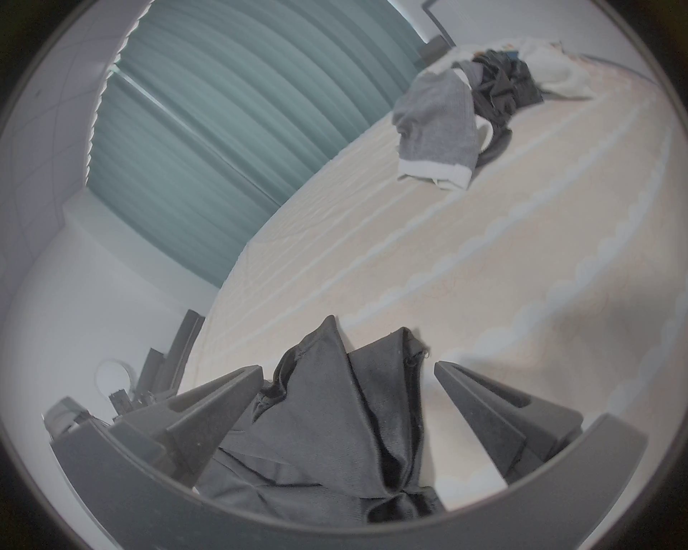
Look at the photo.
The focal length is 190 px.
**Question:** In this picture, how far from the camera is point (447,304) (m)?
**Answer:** 0.133 meters.

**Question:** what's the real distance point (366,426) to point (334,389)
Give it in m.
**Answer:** 0.048 meters.

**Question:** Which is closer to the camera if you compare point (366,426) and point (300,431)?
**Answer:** Point (366,426).

